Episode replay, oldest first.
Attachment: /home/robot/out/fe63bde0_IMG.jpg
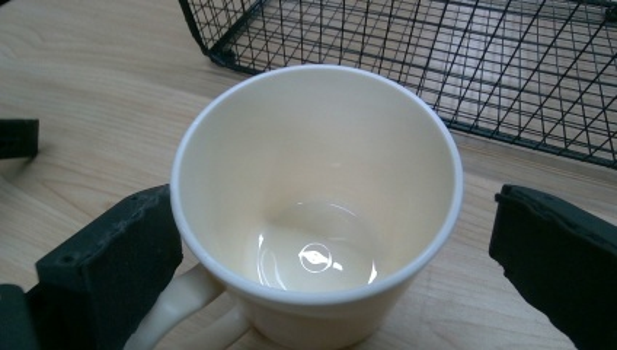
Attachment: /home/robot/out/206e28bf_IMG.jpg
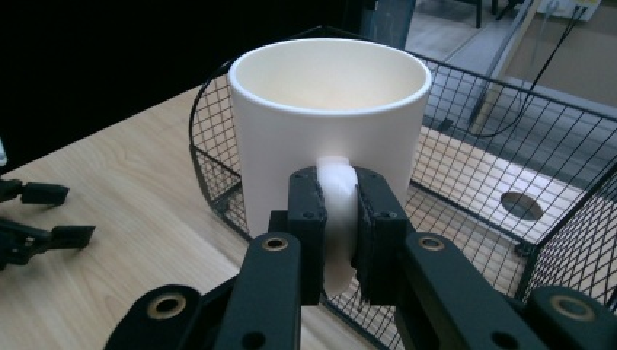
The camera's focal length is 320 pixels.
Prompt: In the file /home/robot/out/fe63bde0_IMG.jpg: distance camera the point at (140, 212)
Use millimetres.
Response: 70

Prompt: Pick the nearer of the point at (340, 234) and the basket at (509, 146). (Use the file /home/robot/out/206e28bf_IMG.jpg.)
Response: point at (340, 234)

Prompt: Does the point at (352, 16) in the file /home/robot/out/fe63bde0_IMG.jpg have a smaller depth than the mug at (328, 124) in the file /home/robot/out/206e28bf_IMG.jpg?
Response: Nope.

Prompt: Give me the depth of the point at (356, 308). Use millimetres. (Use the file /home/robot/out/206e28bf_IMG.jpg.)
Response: 298

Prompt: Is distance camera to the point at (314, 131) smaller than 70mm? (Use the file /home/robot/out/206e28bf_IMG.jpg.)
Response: Nope.

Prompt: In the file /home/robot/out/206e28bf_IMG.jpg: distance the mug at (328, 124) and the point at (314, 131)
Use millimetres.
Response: 4

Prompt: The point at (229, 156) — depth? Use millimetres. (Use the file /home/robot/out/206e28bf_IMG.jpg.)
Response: 452

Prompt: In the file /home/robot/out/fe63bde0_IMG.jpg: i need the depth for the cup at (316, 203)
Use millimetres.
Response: 167

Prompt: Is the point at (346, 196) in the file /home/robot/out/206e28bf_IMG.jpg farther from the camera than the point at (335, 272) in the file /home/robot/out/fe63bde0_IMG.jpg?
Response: Nope.

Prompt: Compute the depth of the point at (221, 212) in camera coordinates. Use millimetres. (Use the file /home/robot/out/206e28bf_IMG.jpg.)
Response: 372

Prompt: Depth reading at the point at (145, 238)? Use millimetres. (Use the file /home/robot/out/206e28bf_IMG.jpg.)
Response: 350

